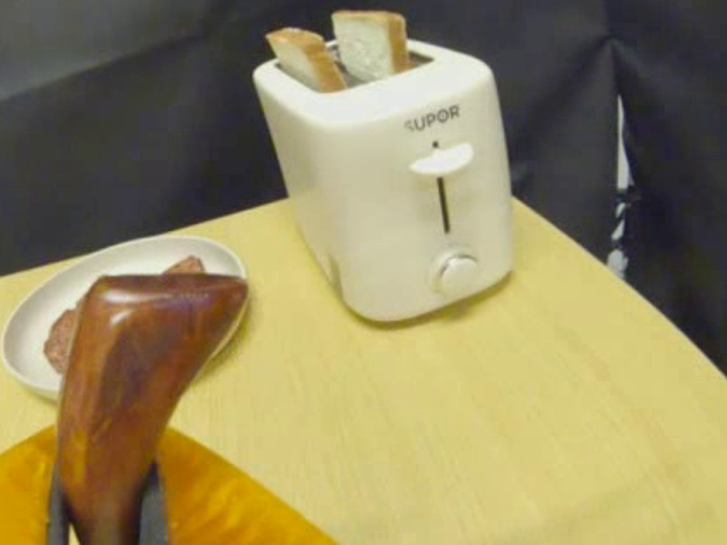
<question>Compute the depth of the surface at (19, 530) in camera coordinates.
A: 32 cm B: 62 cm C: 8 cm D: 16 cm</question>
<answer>C</answer>
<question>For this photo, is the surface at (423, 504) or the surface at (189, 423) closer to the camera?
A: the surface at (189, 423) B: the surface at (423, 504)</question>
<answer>B</answer>
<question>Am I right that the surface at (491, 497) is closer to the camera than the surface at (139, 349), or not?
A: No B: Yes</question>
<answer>A</answer>
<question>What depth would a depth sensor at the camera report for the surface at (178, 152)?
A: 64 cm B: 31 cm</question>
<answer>A</answer>
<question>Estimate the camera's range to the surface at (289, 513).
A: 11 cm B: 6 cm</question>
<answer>A</answer>
